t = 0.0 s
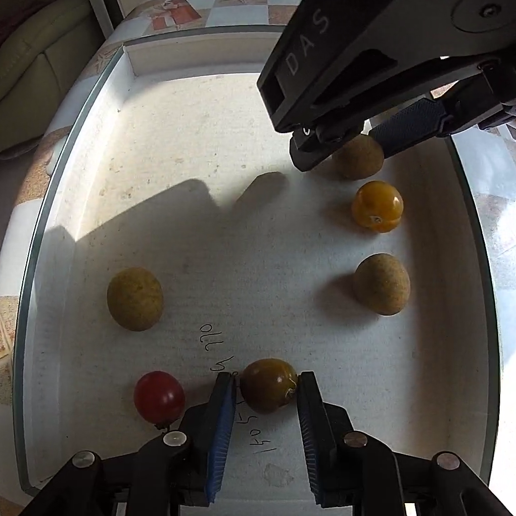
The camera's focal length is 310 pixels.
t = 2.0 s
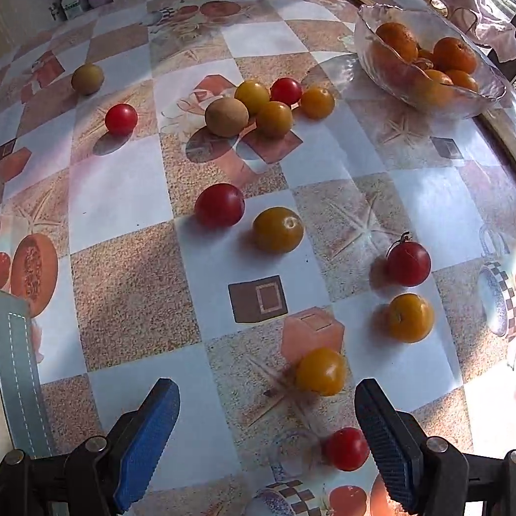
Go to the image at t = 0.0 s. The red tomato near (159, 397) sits 0.112 m from the camera.
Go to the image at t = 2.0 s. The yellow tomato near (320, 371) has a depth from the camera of 0.124 m.
